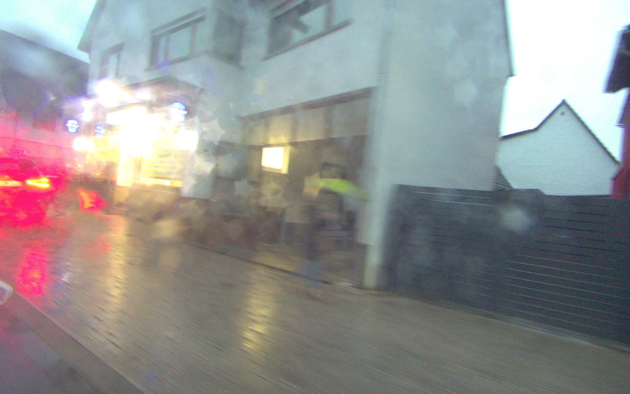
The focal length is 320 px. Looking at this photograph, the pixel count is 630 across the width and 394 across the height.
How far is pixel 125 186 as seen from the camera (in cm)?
1160

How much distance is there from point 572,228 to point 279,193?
303 inches

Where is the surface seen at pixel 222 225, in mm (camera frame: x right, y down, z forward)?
(-2414, 488, 8308)

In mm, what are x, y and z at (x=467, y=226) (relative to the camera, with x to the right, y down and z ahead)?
(2394, 310, 5137)

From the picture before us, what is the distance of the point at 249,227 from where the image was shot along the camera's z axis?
8.43 meters

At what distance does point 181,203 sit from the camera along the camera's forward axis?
8.86 meters

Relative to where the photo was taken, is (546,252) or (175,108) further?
(175,108)

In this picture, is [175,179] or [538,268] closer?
[538,268]

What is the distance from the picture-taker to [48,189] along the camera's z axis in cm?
789

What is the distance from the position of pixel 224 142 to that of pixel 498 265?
7251mm

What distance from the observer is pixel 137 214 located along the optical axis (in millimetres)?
10256

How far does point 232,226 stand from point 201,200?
121 cm

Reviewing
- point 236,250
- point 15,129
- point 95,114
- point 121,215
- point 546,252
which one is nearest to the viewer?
point 546,252

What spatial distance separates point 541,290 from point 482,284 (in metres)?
0.75

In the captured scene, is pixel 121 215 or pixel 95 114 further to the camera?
pixel 95 114

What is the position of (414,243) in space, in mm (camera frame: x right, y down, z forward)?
(1687, 624, 5579)

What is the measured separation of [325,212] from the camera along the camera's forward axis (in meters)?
4.71

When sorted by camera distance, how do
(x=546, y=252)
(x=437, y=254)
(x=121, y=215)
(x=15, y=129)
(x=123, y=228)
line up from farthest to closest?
(x=15, y=129) > (x=121, y=215) > (x=123, y=228) > (x=437, y=254) > (x=546, y=252)

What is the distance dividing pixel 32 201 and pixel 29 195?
0.16m

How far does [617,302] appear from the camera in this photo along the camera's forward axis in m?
4.13

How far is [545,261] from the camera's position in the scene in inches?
180

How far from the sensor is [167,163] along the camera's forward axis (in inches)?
381

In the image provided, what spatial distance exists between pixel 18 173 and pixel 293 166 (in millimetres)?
6977
